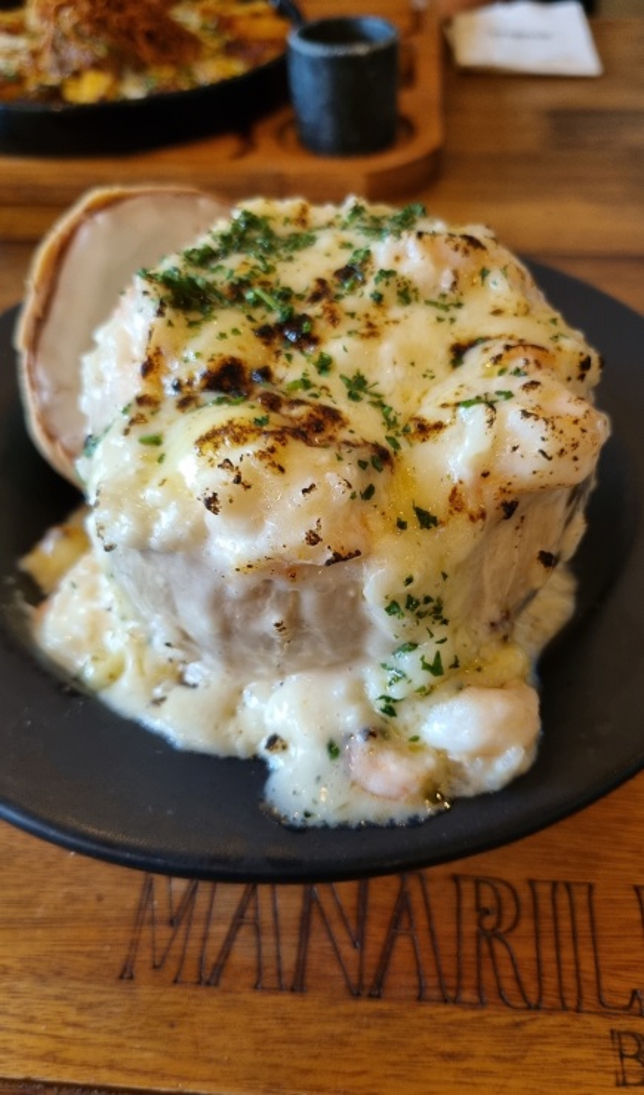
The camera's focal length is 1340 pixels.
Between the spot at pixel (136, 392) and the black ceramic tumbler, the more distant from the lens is the black ceramic tumbler.
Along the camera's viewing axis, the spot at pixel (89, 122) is 64.5 cm out.
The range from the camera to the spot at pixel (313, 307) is 41.8 cm.
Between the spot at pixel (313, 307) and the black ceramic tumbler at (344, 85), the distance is 25.8 cm.
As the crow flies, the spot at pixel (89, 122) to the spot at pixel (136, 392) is 29.3 cm.
